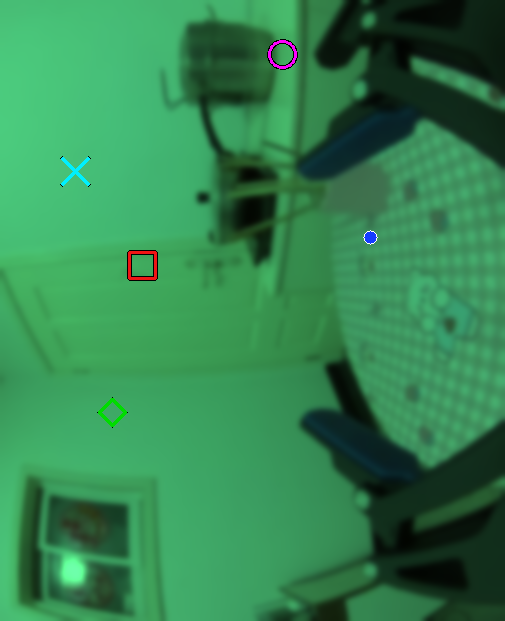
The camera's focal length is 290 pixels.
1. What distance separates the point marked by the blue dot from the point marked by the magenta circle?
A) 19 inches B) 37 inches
A) 19 inches
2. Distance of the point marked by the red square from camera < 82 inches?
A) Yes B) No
A) Yes
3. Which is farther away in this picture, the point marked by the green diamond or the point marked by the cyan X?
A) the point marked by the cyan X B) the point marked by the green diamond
B) the point marked by the green diamond
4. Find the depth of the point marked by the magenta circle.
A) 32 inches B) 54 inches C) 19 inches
C) 19 inches
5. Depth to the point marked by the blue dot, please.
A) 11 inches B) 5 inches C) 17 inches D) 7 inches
C) 17 inches
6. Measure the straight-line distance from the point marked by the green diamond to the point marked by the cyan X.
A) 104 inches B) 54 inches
B) 54 inches
